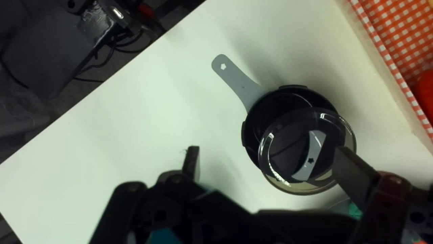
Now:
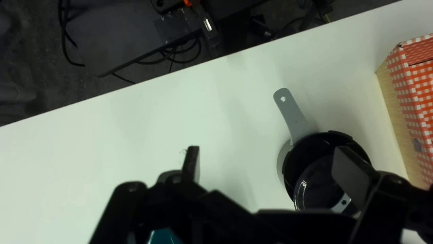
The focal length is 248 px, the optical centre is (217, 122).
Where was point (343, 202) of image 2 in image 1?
[310, 160]
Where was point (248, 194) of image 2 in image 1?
[231, 168]
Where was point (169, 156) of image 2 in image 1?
[145, 153]
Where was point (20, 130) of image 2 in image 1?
[12, 166]
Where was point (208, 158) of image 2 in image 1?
[182, 145]
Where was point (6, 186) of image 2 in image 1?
[22, 216]
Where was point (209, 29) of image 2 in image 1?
[121, 17]
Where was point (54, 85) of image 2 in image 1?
[62, 102]
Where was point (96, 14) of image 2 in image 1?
[21, 37]
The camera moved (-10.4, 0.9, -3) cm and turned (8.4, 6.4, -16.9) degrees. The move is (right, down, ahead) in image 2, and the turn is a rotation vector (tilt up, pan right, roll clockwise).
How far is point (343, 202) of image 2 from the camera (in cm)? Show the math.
Same point in image 1: (310, 160)
Lens distortion: small
With the camera's turn undone = (310, 160) rotated by (-8.4, -6.4, 16.9) degrees = (263, 218)
Shift in x = 263 - 343 = -80 px
Pixels from centre = 263 - 217 = 46 px
Depth = (focal length · move right - pixels from centre · move ahead) / shift = (248 · (-10.4) - 46 · (-3)) / (-80) = (-2579.2 - (-138)) / (-80) = -2441.2 / (-80) = 30.5 cm
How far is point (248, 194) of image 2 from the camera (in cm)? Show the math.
Same point in image 1: (231, 168)
Lens distortion: small
With the camera's turn undone = (231, 168) rotated by (-8.4, -6.4, 16.9) degrees = (184, 205)
Shift in x = 184 - 248 = -64 px
Pixels from centre = 184 - 217 = -33 px
Depth = (focal length · move right - pixels from centre · move ahead) / shift = (248 · (-10.4) - (-33) · (-3)) / (-64) = (-2579.2 - 99) / (-64) = -2678.2 / (-64) = 41.8 cm
